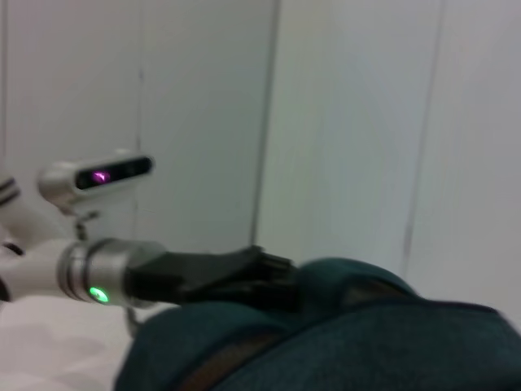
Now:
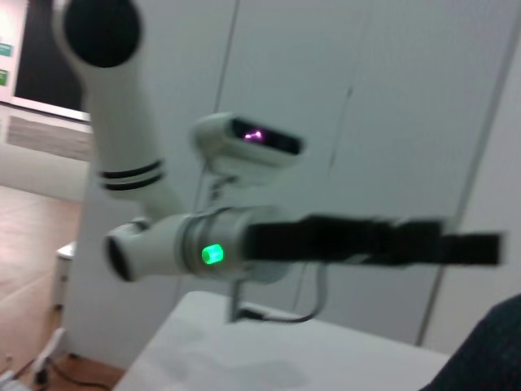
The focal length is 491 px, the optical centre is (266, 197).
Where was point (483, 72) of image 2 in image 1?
[250, 54]
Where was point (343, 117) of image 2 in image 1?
[137, 107]
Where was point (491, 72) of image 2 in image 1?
[256, 53]
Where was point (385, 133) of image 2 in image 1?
[179, 117]
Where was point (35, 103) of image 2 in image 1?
out of view
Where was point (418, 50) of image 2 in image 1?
[192, 39]
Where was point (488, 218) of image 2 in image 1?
[274, 178]
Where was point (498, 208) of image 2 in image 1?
[279, 168]
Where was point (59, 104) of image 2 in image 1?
out of view
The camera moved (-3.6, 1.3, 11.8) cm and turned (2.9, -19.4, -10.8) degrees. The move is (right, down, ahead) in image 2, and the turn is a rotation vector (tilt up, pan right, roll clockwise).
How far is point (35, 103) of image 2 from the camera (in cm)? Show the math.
Match in image 1: out of view, so can't triangulate
Depth by eye ≈ 482.8 cm
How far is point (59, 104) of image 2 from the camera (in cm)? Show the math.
Match in image 1: out of view, so can't triangulate
Depth by eye ≈ 477.7 cm
